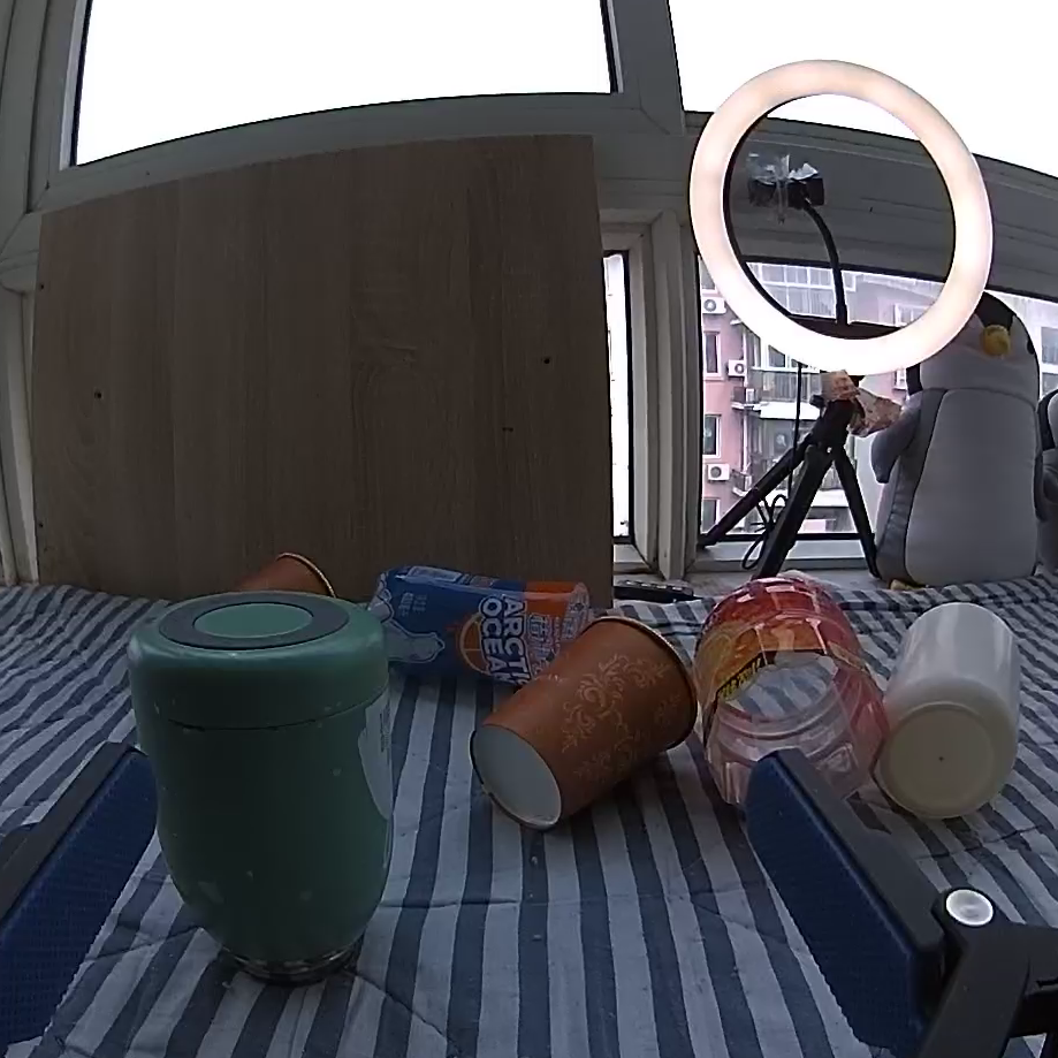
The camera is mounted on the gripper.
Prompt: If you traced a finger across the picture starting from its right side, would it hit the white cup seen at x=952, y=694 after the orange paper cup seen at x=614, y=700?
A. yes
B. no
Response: B. no

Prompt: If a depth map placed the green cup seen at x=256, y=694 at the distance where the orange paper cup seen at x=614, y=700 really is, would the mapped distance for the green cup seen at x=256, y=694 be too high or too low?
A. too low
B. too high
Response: B. too high

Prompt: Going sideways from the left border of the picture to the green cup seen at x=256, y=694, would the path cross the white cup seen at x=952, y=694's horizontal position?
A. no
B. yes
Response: A. no

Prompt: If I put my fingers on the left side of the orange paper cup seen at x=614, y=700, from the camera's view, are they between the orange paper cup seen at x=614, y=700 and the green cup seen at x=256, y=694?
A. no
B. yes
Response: B. yes

